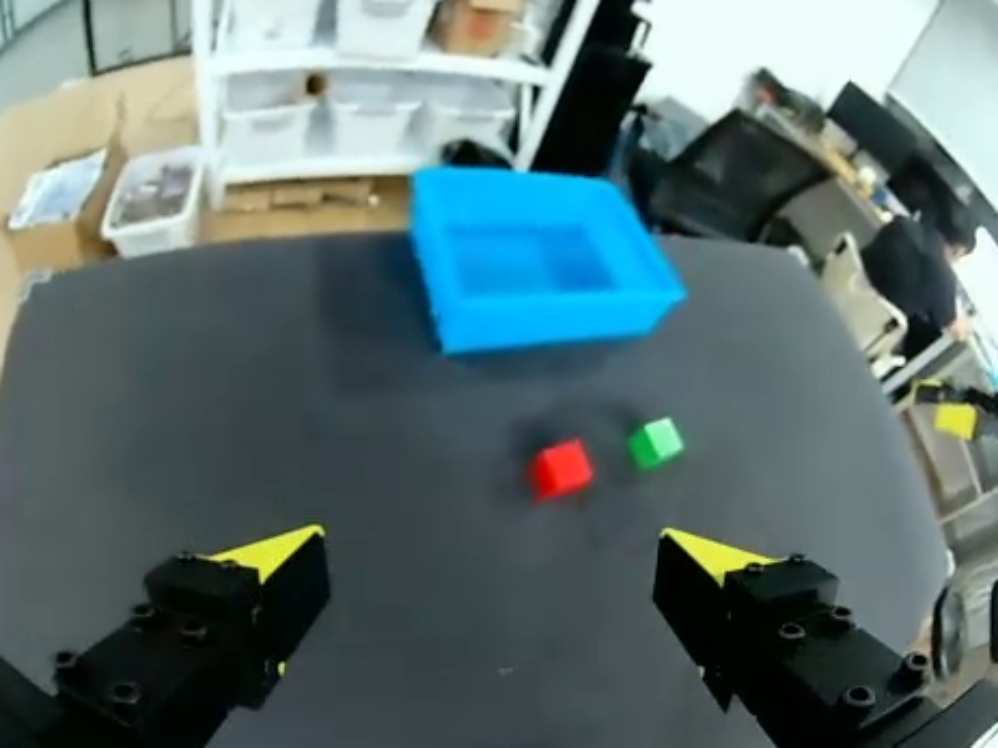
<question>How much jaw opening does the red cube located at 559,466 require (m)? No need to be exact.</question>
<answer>0.05</answer>
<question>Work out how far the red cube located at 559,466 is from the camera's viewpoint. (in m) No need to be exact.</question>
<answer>0.31</answer>
